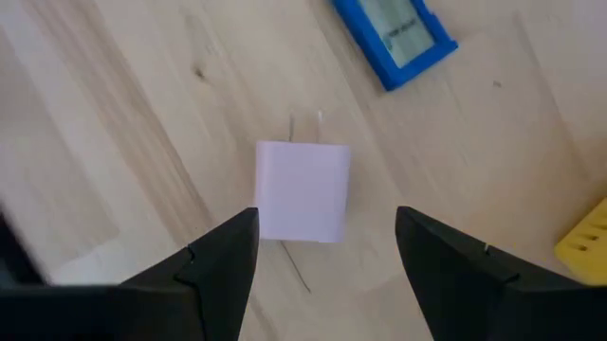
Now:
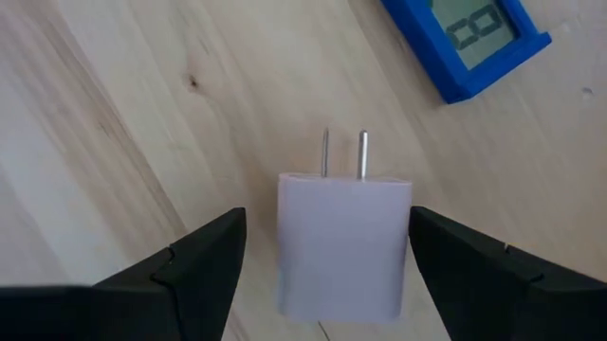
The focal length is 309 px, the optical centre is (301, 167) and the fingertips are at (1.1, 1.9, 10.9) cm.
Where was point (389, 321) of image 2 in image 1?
[335, 246]
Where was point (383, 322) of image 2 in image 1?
[332, 247]
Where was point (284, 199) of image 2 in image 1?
[260, 157]
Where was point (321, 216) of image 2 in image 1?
[285, 168]
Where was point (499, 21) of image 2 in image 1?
[422, 31]
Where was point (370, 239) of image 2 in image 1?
[318, 184]
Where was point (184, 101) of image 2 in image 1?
[193, 89]
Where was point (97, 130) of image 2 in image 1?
[129, 107]
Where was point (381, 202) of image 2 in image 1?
[326, 158]
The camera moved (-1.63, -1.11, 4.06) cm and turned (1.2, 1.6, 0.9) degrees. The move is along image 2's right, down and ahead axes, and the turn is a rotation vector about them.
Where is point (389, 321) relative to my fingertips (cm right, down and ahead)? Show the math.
In image 1: (335, 246)
Lens distortion: small
Without the rotation = (335, 246) rotated by (-1.2, -1.6, -0.9) degrees = (328, 252)
Disparity in y = 252 − 321 = -69 px
Pixels from centre = 252 − 167 = 85 px
Depth = (focal length × move down − pixels from centre × move ahead) / disparity = (309 × (-1.11) − 85 × 4.06) / (-69) = (-342.99 − 345.1) / (-69) = -688.09 / (-69) = 10.0 cm
Right of the camera = (x − centre x) × depth / focal length = (389 − 301) × 10.0 / 309 = 2.8 cm
Down from the camera = (y − centre y) × depth / focal length = (321 − 167) × 10.0 / 309 = 5.0 cm
Offset = (right, down, depth) − fingertips = (2.8, 5.0, 10.0) − (1.1, 1.9, 10.9) = (1.7, 3.1, -0.9) cm
Is that point where the fingertips would close? no
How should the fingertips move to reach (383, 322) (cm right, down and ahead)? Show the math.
In image 1: (332, 247)
Lens distortion: small
Without the rotation = (332, 247) rotated by (-1.2, -1.6, -0.9) degrees = (325, 253)
Disparity in y = 253 − 322 = -69 px
Pixels from centre = 253 − 167 = 86 px
Depth = (focal length × move down − pixels from centre × move ahead) / disparity = (309 × (-1.11) − 86 × 4.06) / (-69) = (-342.99 − 349.16) / (-69) = -692.15 / (-69) = 10.0 cm
Right of the camera = (x − centre x) × depth / focal length = (383 − 301) × 10.0 / 309 = 2.7 cm
Down from the camera = (y − centre y) × depth / focal length = (322 − 167) × 10.0 / 309 = 5.0 cm
Offset = (right, down, depth) − fingertips = (2.7, 5.0, 10.0) − (1.1, 1.9, 10.9) = (1.6, 3.1, -0.9) cm
Is that point where the fingertips would close? no
